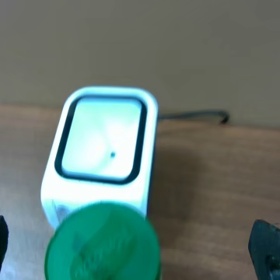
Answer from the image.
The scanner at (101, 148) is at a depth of 21.3 centimetres.
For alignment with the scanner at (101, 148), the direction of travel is left.
